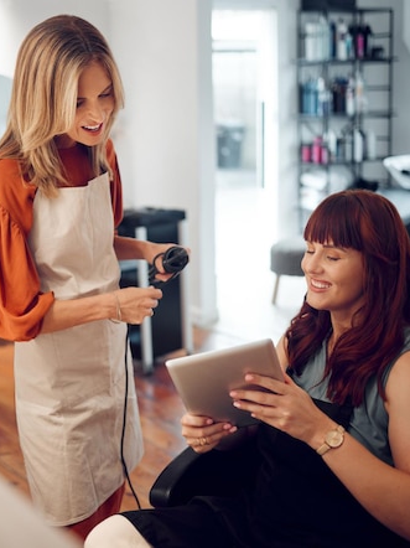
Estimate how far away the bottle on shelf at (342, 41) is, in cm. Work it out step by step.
Opposite edges: (342, 21), (342, 60)
Real size ≈ 32.9 cm
Size in the image = 60 − 21 = 39 px
Focal length ≈ 750 px
Distance = focal length × real size ÷ size in the image = 750 × 32.9 ÷ 39 = 632.7 cm
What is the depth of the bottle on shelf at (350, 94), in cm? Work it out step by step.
Opposite edges: (350, 77), (350, 116)
Real size ≈ 33.3 cm
Size in the image = 116 − 77 = 39 px
Distance = focal length × real size ÷ size in the image = 750 × 33.3 ÷ 39 = 640.4 cm
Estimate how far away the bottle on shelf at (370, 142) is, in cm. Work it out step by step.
Opposite edges: (370, 129), (371, 159)
Real size ≈ 25.9 cm
Size in the image = √((371 − 370)² + (159 − 129)²) = 30 px
Distance = focal length × real size ÷ size in the image = 750 × 25.9 ÷ 30 = 647.5 cm
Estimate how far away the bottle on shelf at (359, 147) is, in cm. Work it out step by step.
Opposite edges: (358, 127), (358, 163)
Real size ≈ 30.3 cm
Size in the image = 163 − 127 = 36 px
Distance = focal length × real size ÷ size in the image = 750 × 30.3 ÷ 36 = 631.2 cm
